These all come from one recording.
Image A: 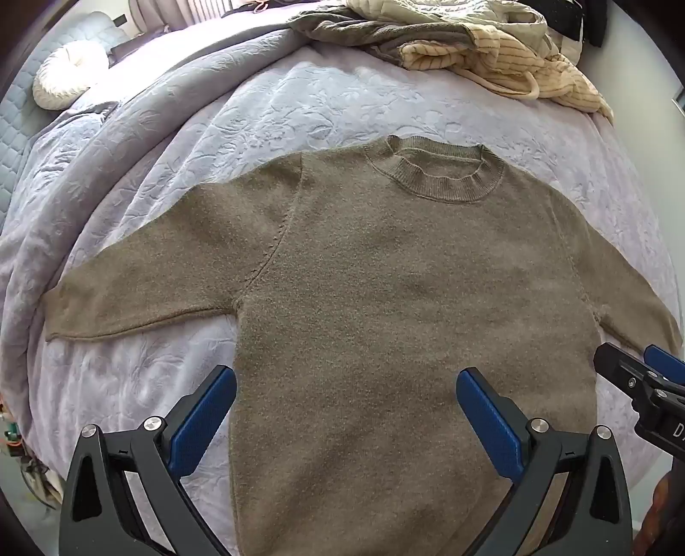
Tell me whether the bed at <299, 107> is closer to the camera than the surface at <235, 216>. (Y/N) N.
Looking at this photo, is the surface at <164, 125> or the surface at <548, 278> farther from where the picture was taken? It would be the surface at <164, 125>.
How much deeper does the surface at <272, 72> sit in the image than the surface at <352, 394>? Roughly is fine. By about 15 centimetres.
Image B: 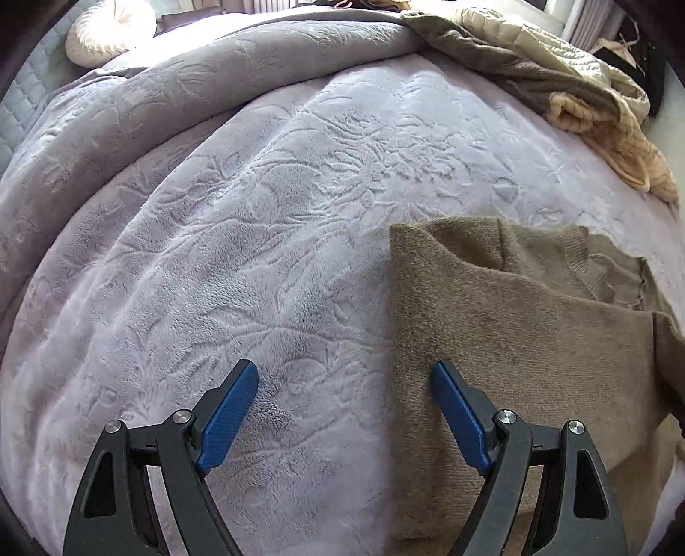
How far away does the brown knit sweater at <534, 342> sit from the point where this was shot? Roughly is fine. That's 13 centimetres.
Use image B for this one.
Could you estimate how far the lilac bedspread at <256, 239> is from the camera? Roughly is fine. It's 16 centimetres away.
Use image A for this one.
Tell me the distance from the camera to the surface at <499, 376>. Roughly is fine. Somewhere near 20 centimetres.
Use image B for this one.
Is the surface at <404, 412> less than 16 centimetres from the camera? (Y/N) Y.
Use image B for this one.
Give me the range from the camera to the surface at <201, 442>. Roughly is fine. Somewhere near 6 centimetres.
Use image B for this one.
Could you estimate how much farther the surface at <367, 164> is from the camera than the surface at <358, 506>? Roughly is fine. 8 centimetres more distance.
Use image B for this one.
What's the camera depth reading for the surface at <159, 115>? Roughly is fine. About 16 centimetres from the camera.
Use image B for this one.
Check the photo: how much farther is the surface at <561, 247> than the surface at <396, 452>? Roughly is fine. By about 5 centimetres.
